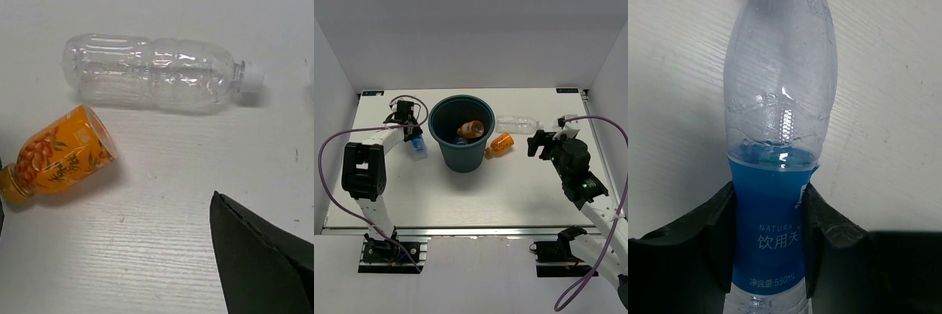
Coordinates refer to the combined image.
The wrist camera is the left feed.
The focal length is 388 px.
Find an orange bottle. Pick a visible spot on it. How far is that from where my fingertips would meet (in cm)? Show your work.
Where the fingertips would meet: at (105, 203), depth: about 14.9 cm
Orange bottle: at (58, 159), depth: about 35.0 cm
Forward = object depth - fingertip depth = 35.0 - 14.9 = 20.1 cm
Right of the fingertips: about -5.1 cm
Down from the fingertips: about -1.7 cm
Straight-line distance = sqrt(forward^2 + right^2 + down^2) = sqrt(20.1^2 + (-5.1)^2 + (-1.7)^2) = 20.8 cm
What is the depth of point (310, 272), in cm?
7.7
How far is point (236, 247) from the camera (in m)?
0.118
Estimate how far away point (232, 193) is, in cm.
38.0
